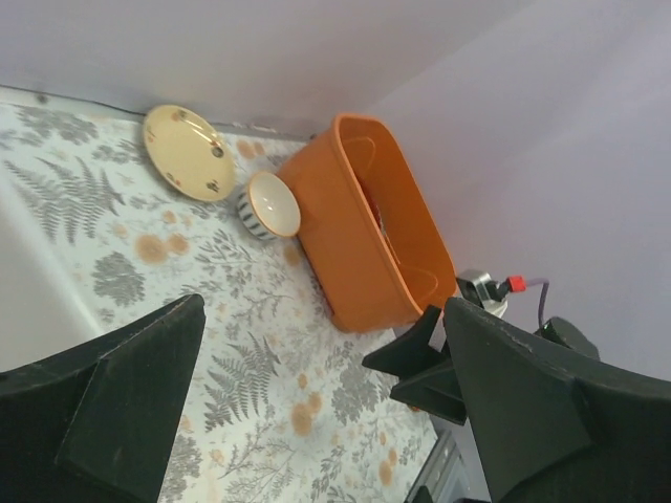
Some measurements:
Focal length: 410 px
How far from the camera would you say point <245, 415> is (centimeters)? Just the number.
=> 51.6
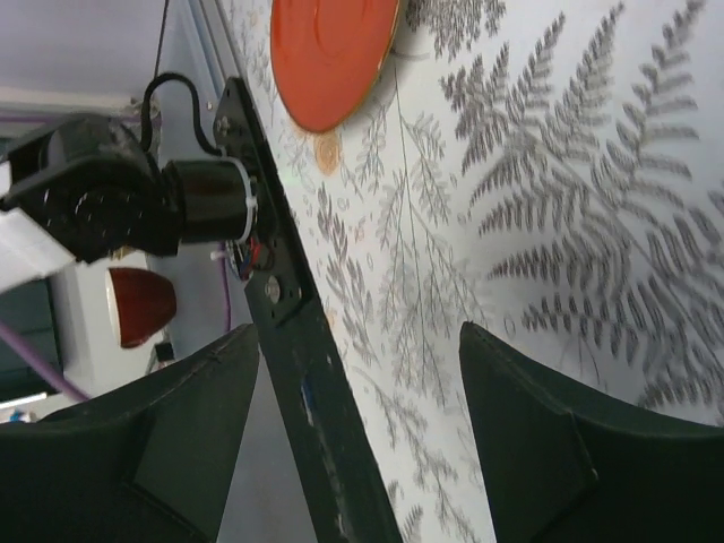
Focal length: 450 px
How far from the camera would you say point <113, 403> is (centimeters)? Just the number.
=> 8.1
